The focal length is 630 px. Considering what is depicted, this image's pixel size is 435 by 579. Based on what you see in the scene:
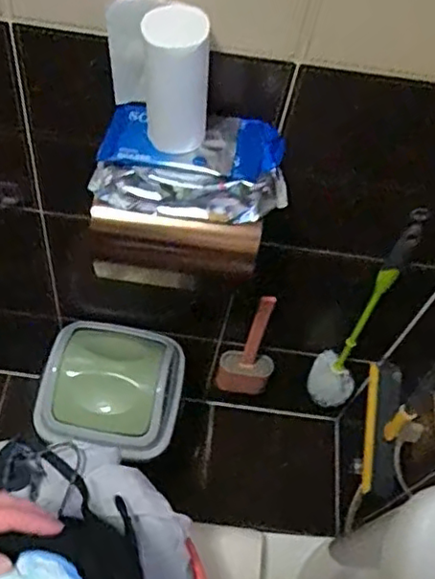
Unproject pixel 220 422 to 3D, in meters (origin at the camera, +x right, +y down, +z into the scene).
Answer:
(0.007, 0.299, 1.407)

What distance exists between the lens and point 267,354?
116.6 centimetres

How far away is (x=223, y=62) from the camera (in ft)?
2.267

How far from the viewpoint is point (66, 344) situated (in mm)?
1059

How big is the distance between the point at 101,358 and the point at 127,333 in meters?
0.075

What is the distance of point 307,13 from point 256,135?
12.8 centimetres

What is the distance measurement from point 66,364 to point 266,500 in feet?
2.013

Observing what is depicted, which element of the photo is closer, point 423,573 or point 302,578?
point 423,573

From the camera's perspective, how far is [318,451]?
1382 mm

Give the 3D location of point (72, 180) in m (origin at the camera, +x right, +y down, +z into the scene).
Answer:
(-0.207, -0.154, 0.902)

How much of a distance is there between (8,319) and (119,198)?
26.57 inches

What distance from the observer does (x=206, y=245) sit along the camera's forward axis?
770mm

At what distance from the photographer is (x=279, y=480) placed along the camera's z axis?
1395 millimetres

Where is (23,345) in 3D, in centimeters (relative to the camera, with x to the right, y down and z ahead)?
(-41.9, 12.0, 133.6)

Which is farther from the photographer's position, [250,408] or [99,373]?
[250,408]

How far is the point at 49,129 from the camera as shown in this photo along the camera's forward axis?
0.831 metres

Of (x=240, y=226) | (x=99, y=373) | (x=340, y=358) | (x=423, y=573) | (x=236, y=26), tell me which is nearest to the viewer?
(x=423, y=573)

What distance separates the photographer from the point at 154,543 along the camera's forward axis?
0.631 metres

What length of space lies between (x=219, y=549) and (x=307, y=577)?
4.75 inches

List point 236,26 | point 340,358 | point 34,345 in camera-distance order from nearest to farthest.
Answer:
1. point 236,26
2. point 340,358
3. point 34,345

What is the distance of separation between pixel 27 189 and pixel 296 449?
82.9 cm

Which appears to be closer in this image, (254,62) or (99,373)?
(254,62)

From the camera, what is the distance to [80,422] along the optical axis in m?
0.995
